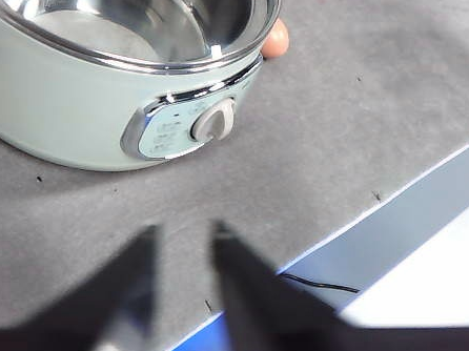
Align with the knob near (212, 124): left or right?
right
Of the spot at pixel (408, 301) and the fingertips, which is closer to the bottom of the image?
the spot at pixel (408, 301)
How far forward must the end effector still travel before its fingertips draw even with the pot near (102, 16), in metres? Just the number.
0.36
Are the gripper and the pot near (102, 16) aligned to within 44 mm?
no
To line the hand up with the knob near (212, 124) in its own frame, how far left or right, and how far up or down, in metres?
0.02 right, then 0.04 down
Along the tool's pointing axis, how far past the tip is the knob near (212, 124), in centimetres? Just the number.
20
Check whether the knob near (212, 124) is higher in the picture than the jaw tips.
yes
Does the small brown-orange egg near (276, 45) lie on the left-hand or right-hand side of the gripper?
right
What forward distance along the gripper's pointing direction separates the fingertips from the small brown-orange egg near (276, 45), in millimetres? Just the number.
414
